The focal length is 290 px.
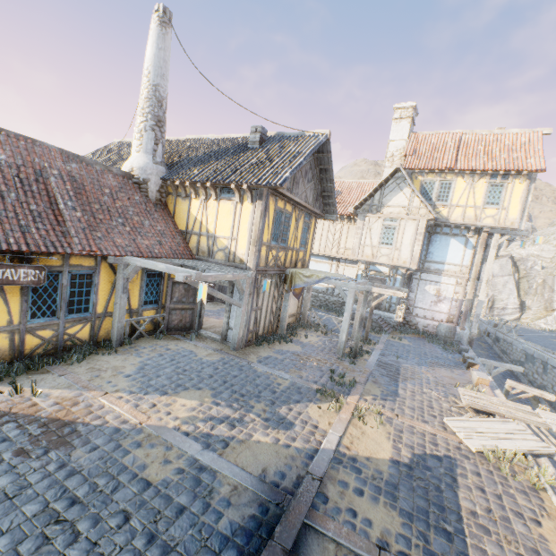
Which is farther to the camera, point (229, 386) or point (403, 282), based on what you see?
point (403, 282)

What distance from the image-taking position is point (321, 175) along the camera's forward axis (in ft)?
44.4

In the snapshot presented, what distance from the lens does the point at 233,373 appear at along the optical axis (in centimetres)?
852

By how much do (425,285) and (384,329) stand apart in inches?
168

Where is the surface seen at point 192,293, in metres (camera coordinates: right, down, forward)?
(-3.32, 0.59, 11.14)

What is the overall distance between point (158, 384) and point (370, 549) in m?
5.55

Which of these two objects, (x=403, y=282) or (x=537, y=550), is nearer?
(x=537, y=550)

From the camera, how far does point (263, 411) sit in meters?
6.82

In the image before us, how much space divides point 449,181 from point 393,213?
3455 millimetres

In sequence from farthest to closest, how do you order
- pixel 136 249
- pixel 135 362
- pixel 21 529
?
1. pixel 136 249
2. pixel 135 362
3. pixel 21 529

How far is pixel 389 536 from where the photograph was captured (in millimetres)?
4152

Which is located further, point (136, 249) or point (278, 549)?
point (136, 249)

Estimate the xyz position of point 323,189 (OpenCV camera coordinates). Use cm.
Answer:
(224, -435, 1414)

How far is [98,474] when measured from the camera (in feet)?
14.4

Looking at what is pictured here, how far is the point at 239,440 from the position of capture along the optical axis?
5658 mm

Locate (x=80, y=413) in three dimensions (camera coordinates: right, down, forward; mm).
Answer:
(-3986, 2723, 5708)

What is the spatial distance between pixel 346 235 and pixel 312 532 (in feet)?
60.5

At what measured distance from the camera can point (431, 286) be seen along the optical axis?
18.0 m

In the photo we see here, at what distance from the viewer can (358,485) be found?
5.01m

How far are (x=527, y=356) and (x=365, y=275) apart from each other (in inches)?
503

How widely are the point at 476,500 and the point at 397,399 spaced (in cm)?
347

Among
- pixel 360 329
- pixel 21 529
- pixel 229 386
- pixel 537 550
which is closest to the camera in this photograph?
pixel 21 529

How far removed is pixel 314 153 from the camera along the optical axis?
497 inches
